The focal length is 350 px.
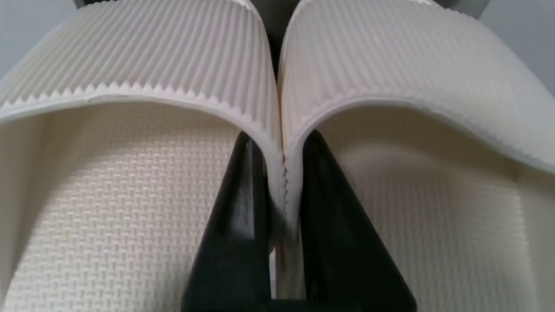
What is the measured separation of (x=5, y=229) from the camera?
11.1 cm

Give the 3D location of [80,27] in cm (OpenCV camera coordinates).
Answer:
(-7.3, -4.7, 12.0)

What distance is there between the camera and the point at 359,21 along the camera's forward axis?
5.06 inches

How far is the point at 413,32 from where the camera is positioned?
12.2cm

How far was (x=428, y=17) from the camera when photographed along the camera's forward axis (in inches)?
5.19

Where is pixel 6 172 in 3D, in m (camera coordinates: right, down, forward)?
(-0.093, 0.006, 0.111)

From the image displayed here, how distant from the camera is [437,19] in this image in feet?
0.430

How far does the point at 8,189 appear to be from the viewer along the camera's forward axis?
0.373 feet

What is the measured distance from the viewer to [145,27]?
0.117 meters

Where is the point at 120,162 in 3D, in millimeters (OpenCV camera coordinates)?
(-58, 3, 122)

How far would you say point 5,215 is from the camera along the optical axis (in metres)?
0.112

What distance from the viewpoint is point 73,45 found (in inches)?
4.24
